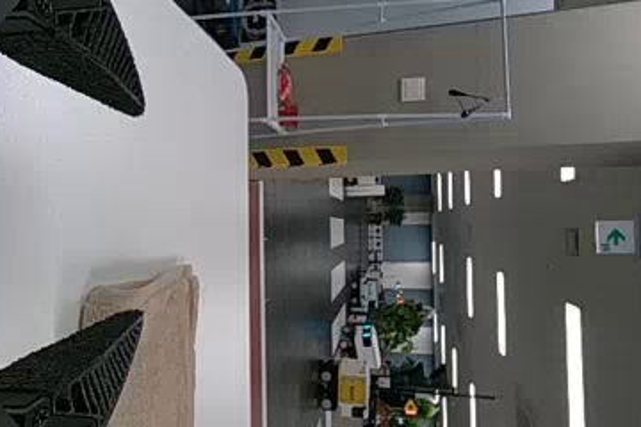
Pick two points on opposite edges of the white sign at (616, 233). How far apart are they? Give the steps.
Actual size ≈ 21.6 cm
Edges: (616, 221), (616, 253)
Size in the image = 253 - 221 = 32 px
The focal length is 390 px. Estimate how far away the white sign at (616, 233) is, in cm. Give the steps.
Distance from the camera = focal length * actual size / size in the image = 390 * 21.6 / 32 = 263.2 cm
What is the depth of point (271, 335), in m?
3.530
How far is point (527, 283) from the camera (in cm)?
479.5
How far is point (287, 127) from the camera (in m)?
2.096
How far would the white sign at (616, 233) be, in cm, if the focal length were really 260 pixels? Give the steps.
Distance from the camera = focal length * actual size / size in the image = 260 * 21.6 / 32 = 175.5 cm
